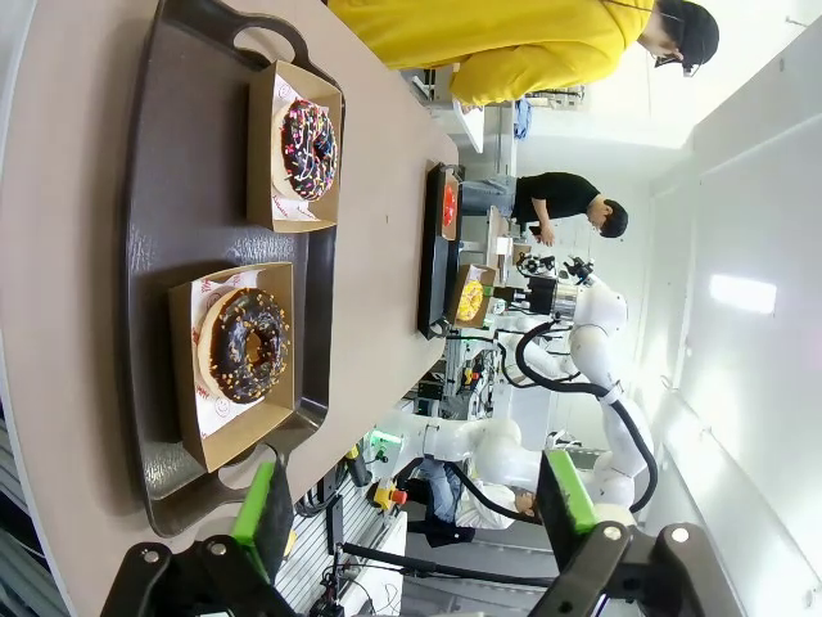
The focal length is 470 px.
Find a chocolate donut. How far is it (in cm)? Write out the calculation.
Position in the image: (247, 311)
Edges: (242, 288), (242, 402)
Size in the image = 402 - 288 = 114 px
Real size: about 8.9 cm
Depth = focal length * real size / size in the image = 470 * 8.9 / 114 = 36.7 cm
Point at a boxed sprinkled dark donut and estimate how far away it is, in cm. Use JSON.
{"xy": [296, 108], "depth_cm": 37.8}
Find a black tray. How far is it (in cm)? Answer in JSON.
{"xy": [186, 230], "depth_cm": 31.1}
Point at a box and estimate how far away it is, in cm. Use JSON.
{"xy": [270, 90], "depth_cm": 32.9}
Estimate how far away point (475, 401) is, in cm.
289.5
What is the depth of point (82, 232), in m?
0.225
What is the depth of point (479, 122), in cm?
162.0
